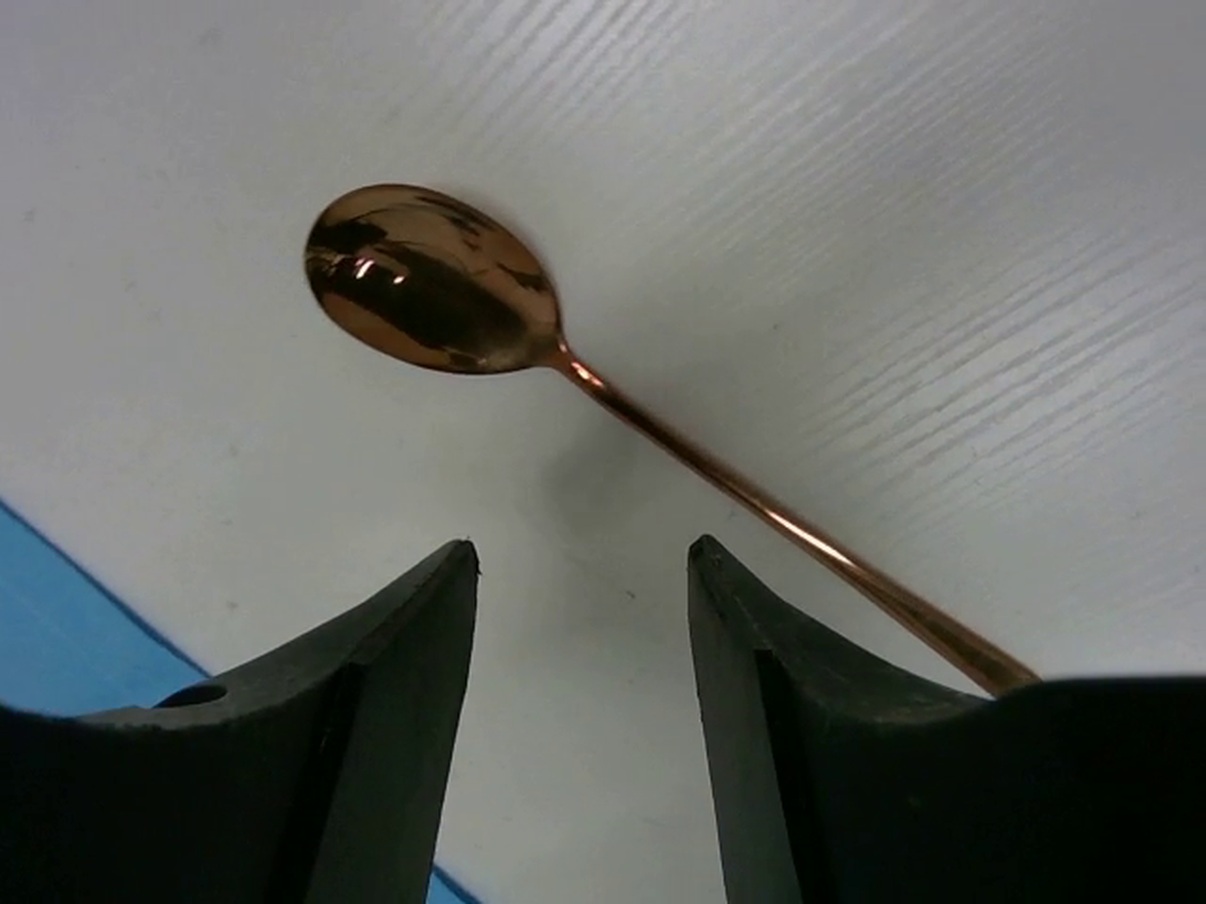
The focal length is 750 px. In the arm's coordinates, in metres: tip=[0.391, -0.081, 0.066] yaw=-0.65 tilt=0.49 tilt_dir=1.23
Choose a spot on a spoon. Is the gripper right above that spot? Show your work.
Spoon: at (411, 268)
Going straight down, the gripper lands at: (611, 471)
Offset right in the picture ~ -0.037 m
Offset up in the picture ~ 0.052 m
Picture right, in the arm's axes = (cos(yaw), sin(yaw)) = (cos(-0.65), sin(-0.65)) = (0.796, -0.605)
Picture up, in the arm's axes = (-sin(yaw), cos(yaw)) = (0.605, 0.796)
Move = offset right * picture right + offset up * picture up = -0.037 * (0.796, -0.605) + 0.052 * (0.605, 0.796) = (0.002, 0.064) m
Goal = tip + move = (0.391, -0.081) + (0.002, 0.064) = (0.393, -0.017) m
Length of the move = sqrt(0.002**2 + 0.064**2) = 0.064 m
Lined up (within 0.02 m)? 0.064 >= 0.02, so no
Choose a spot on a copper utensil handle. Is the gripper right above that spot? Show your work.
Copper utensil handle: at (977, 658)
Going straight down, the gripper lands at: (611, 471)
Offset right in the picture ~ 0.096 m
Offset up in the picture ~ -0.050 m
Picture right, in the arm's axes = (cos(yaw), sin(yaw)) = (cos(-0.65), sin(-0.65)) = (0.796, -0.605)
Picture up, in the arm's axes = (-sin(yaw), cos(yaw)) = (0.605, 0.796)
Move = offset right * picture right + offset up * picture up = 0.096 * (0.796, -0.605) + (-0.050) * (0.605, 0.796) = (0.046, -0.098) m
Goal = tip + move = (0.391, -0.081) + (0.046, -0.098) = (0.437, -0.179) m
Length of the move = sqrt(0.046**2 + (-0.098)**2) = 0.108 m
Lined up (within 0.02 m)? 0.108 >= 0.02, so no
